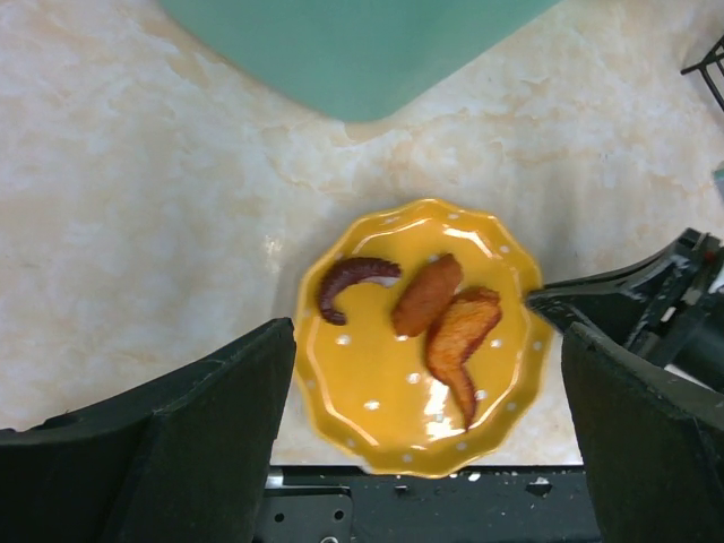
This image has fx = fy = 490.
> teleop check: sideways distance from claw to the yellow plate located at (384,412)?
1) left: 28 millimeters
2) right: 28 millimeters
1)
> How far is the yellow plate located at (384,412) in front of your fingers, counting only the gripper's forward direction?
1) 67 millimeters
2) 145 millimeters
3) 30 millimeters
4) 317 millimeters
1)
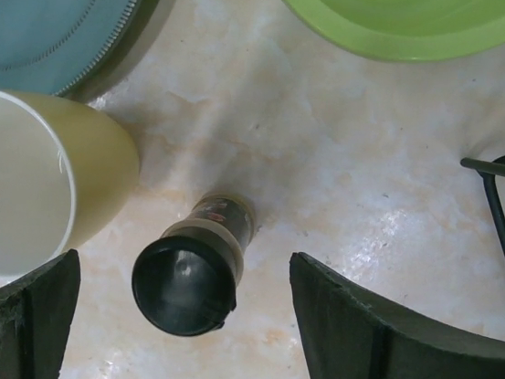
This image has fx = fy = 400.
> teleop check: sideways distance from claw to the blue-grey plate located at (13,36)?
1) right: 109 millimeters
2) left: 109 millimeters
2)
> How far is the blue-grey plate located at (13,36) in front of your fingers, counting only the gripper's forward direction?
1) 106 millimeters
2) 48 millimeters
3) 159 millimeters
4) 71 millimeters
3)
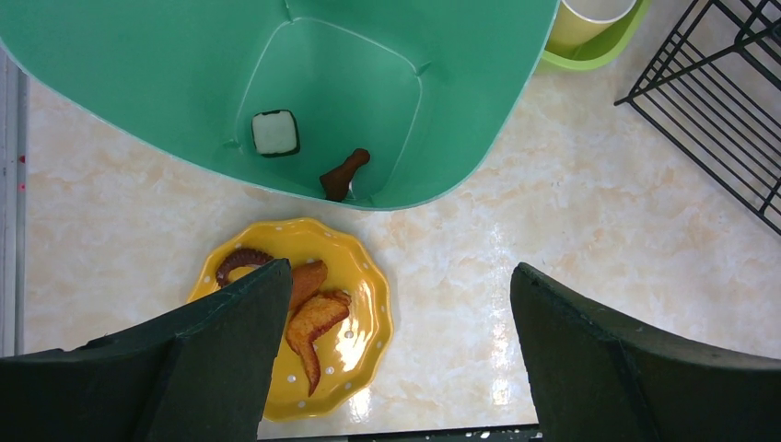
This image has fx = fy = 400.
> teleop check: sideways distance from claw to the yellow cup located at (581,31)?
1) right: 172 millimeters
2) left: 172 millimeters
1)
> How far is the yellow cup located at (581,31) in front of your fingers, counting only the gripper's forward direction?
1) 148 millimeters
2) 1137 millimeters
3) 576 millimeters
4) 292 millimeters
4)
